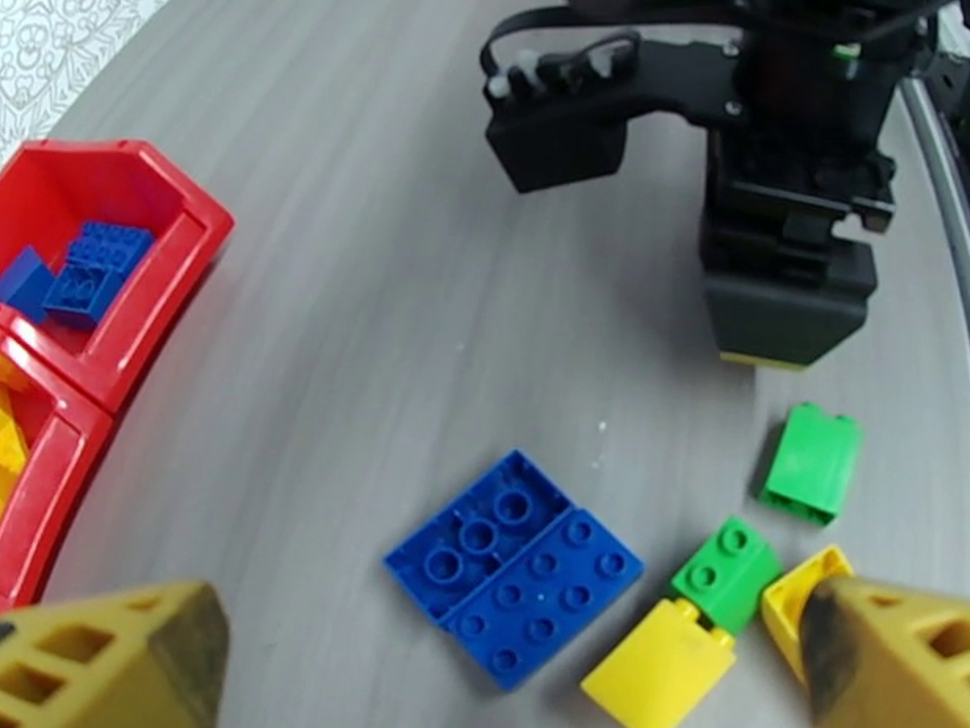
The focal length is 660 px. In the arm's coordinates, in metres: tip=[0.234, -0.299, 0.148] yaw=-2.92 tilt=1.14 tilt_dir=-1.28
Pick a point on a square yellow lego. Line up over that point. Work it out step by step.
Square yellow lego: at (667, 662)
Going straight down, the gripper lands at: (561, 695)
Gap right in the picture ≈ 0.034 m
Gap up in the picture ≈ 0.006 m
Picture right, in the arm's axes = (cos(yaw), sin(yaw)) = (cos(-2.92), sin(-2.92)) = (-0.976, -0.220)
Picture up, in the arm's axes = (-sin(yaw), cos(yaw)) = (0.220, -0.976)
Move = gap right * picture right + gap up * picture up = 0.034 * (-0.976, -0.220) + 0.006 * (0.220, -0.976) = (-0.032, -0.013) m
New position = tip + move = (0.234, -0.299) + (-0.032, -0.013) = (0.202, -0.312) m
Distance to move = sqrt((-0.032)^2 + (-0.013)^2) = 0.035 m
Lined up to begin with (within 0.02 m)? 0.035 >= 0.02, so no
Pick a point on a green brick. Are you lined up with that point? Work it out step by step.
Green brick: at (723, 579)
Going straight down, the gripper lands at: (561, 695)
Gap right in the picture ≈ 0.055 m
Gap up in the picture ≈ 0.032 m
Picture right, in the arm's axes = (cos(yaw), sin(yaw)) = (cos(-2.92), sin(-2.92)) = (-0.976, -0.220)
Picture up, in the arm's axes = (-sin(yaw), cos(yaw)) = (0.220, -0.976)
Move = gap right * picture right + gap up * picture up = 0.055 * (-0.976, -0.220) + 0.032 * (0.220, -0.976) = (-0.047, -0.043) m
New position = tip + move = (0.234, -0.299) + (-0.047, -0.043) = (0.187, -0.342) m
Distance to move = sqrt((-0.047)^2 + (-0.043)^2) = 0.064 m
Lined up (within 0.02 m)? 0.064 >= 0.02, so no
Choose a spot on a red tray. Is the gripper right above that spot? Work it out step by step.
Red tray: at (55, 187)
Going straight down, the gripper lands at: (561, 695)
Gap right in the picture ≈ -0.306 m
Gap up in the picture ≈ 0.262 m
Picture right, in the arm's axes = (cos(yaw), sin(yaw)) = (cos(-2.92), sin(-2.92)) = (-0.976, -0.220)
Picture up, in the arm's axes = (-sin(yaw), cos(yaw)) = (0.220, -0.976)
Move = gap right * picture right + gap up * picture up = -0.306 * (-0.976, -0.220) + 0.262 * (0.220, -0.976) = (0.356, -0.188) m
New position = tip + move = (0.234, -0.299) + (0.356, -0.188) = (0.590, -0.487) m
Distance to move = sqrt(0.356^2 + (-0.188)^2) = 0.403 m
Lined up (within 0.02 m)? 0.403 >= 0.02, so no
